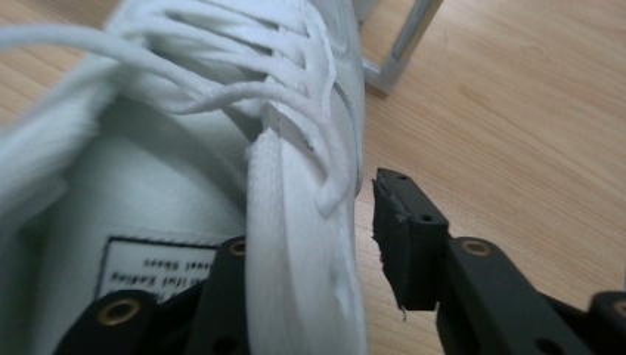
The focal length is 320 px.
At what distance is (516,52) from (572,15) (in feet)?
0.216

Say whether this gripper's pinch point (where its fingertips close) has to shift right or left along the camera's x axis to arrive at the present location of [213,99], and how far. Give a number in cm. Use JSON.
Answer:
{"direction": "left", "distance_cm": 3.5}

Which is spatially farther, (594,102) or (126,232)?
(594,102)

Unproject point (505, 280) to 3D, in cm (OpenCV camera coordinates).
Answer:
(3.7, 2.0, 6.1)

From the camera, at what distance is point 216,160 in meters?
0.094

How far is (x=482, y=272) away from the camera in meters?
0.063

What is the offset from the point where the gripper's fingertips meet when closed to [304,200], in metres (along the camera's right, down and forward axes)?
(-0.010, -0.001, -0.043)

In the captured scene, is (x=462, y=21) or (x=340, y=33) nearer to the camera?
(x=340, y=33)

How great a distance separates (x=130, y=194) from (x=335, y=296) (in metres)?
0.066

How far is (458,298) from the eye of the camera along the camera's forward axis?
0.217 feet

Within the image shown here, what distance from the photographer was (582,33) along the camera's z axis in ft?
0.743

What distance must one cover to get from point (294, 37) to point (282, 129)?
0.121 feet

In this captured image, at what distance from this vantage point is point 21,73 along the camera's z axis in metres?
0.157

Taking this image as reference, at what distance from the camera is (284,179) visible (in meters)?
0.070

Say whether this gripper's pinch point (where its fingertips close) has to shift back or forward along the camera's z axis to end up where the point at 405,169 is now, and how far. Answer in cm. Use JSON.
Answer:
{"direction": "forward", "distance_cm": 6.0}

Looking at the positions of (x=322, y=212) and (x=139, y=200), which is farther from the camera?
(x=139, y=200)

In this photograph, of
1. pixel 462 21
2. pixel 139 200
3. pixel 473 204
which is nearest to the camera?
pixel 139 200

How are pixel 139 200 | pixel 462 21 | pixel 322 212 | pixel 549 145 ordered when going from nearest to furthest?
1. pixel 322 212
2. pixel 139 200
3. pixel 549 145
4. pixel 462 21

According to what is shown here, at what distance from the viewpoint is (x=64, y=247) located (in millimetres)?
87

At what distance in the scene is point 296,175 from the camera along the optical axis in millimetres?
72

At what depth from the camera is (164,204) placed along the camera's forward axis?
9.2cm

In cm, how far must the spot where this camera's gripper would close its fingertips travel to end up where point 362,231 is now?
5.2

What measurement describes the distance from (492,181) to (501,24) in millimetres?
117

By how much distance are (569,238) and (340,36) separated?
0.538 ft

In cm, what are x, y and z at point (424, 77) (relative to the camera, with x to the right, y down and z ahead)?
(6.8, -6.0, 19.3)

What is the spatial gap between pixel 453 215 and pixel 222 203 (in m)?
0.126

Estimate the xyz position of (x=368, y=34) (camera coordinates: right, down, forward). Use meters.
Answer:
(0.034, -0.087, 0.196)
